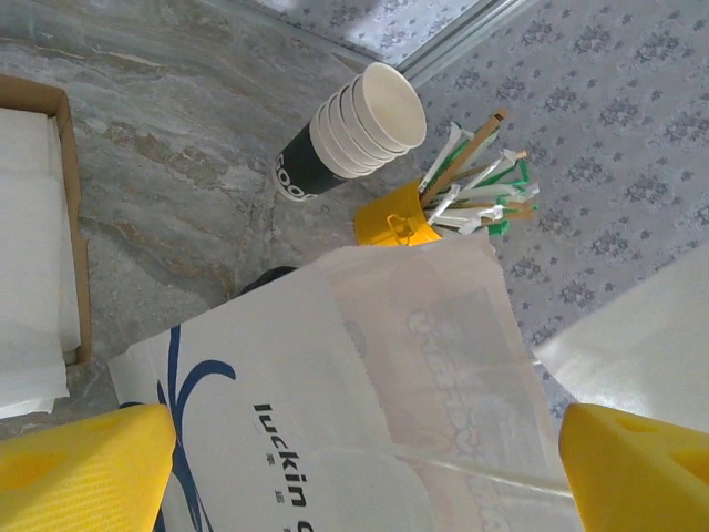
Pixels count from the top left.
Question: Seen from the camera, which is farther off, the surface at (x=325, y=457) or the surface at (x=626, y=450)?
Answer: The surface at (x=325, y=457).

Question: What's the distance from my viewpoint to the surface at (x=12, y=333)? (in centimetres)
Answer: 29.7 cm.

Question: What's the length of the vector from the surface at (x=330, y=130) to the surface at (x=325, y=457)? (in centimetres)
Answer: 33.2 cm.

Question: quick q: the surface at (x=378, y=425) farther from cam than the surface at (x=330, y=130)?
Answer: No.

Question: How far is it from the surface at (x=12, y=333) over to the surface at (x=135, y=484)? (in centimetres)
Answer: 29.4 cm.

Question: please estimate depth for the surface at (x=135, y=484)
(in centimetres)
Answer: 8.0 cm.

